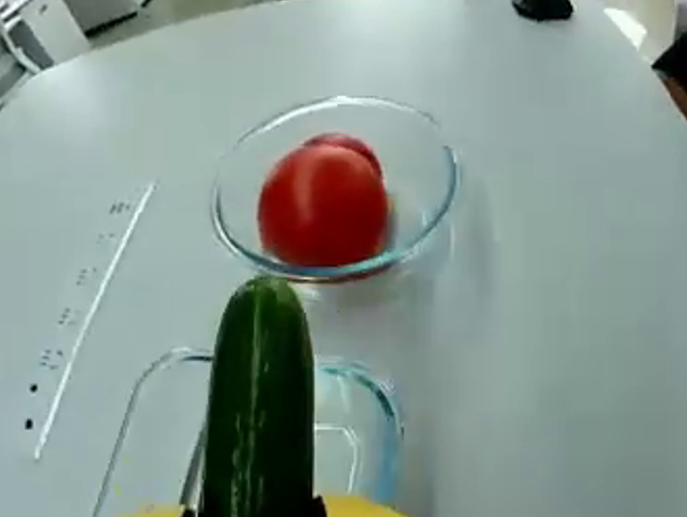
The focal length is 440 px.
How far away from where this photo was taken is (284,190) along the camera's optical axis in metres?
0.230

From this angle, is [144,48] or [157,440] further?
[144,48]

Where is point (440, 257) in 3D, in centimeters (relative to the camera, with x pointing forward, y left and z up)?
(30.9, -6.9, 0.1)

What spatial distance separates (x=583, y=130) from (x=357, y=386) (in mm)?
314

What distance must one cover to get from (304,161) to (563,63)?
378mm

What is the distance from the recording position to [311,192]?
0.752 feet

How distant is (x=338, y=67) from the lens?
47.8 centimetres

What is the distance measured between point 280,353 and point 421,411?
15.8 centimetres

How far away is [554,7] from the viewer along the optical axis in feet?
1.571

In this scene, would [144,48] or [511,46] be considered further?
[144,48]

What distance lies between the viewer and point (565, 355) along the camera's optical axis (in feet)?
0.826

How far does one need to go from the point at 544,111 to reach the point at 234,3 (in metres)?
2.890

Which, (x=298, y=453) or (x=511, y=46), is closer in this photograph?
(x=298, y=453)

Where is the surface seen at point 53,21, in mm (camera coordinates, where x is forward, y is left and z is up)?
(2010, 1697, 1536)

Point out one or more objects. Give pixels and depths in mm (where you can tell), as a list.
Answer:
- dark green cucumber [259,426]: 104 mm
- round glass bowl [429,207]
- clear rectangular container [373,405]

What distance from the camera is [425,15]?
0.530m

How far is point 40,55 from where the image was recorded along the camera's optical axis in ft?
6.465

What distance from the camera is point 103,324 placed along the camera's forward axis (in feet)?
1.055
